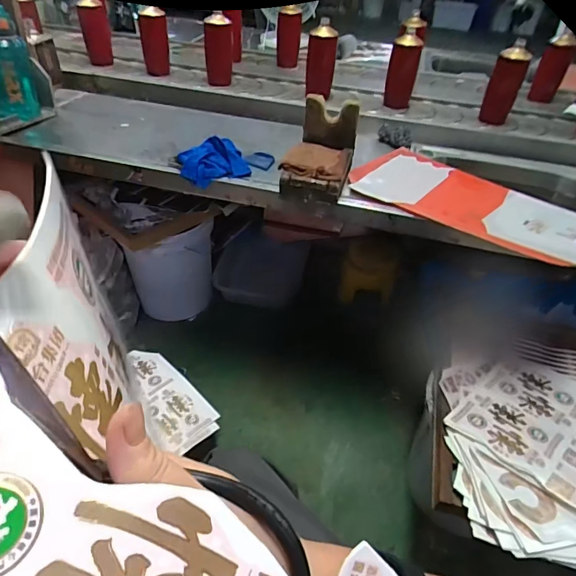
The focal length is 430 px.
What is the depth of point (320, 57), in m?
1.196
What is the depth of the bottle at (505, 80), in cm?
115.9
